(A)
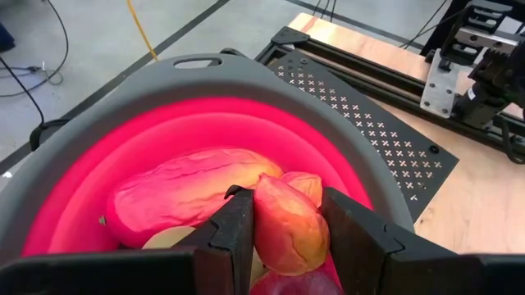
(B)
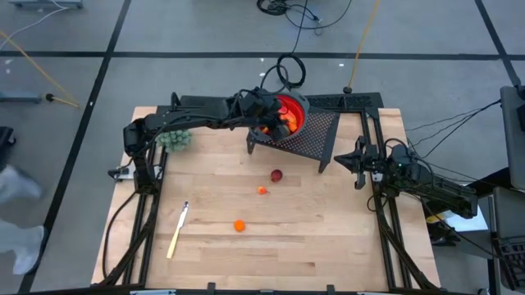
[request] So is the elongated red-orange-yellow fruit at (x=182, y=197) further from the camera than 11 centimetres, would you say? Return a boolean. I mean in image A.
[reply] true
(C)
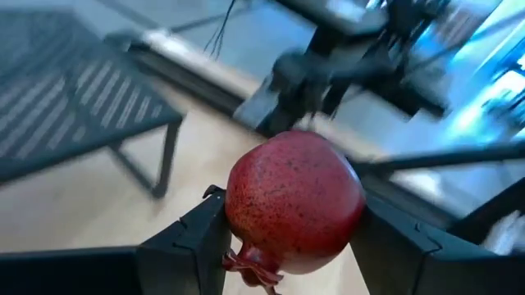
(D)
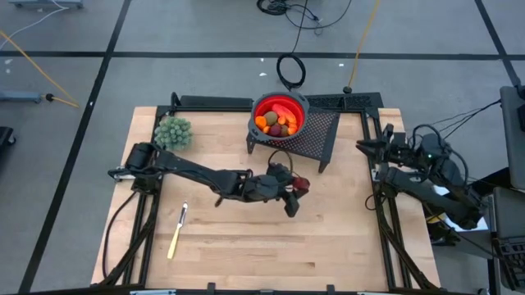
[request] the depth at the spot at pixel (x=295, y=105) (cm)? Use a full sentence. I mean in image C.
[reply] The camera sees the spot at pixel (x=295, y=105) at a depth of 43.5 centimetres.
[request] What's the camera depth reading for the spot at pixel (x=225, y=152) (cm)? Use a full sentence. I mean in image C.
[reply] The range from the camera to the spot at pixel (x=225, y=152) is 42.6 centimetres.
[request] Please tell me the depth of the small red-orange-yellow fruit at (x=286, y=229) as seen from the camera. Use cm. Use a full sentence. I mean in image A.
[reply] The small red-orange-yellow fruit at (x=286, y=229) is at a depth of 8.3 centimetres.
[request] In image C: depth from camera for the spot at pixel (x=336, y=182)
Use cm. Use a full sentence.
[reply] In camera coordinates, the spot at pixel (x=336, y=182) has a depth of 8.3 centimetres.
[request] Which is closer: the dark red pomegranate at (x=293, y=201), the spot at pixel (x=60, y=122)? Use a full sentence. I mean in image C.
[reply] Checking the dark red pomegranate at (x=293, y=201) against the spot at pixel (x=60, y=122), the one with less depth is the dark red pomegranate at (x=293, y=201).
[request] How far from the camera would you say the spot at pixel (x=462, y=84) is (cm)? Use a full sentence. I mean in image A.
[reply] The camera is separated from the spot at pixel (x=462, y=84) by 49.1 centimetres.
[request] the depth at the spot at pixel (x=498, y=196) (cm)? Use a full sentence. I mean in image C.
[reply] In camera coordinates, the spot at pixel (x=498, y=196) has a depth of 39.6 centimetres.
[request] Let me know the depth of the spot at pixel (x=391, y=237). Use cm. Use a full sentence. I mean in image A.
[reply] The camera sees the spot at pixel (x=391, y=237) at a depth of 6.5 centimetres.
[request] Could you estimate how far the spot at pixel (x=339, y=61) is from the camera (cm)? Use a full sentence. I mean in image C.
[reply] The picture puts the spot at pixel (x=339, y=61) at a depth of 44.4 centimetres.
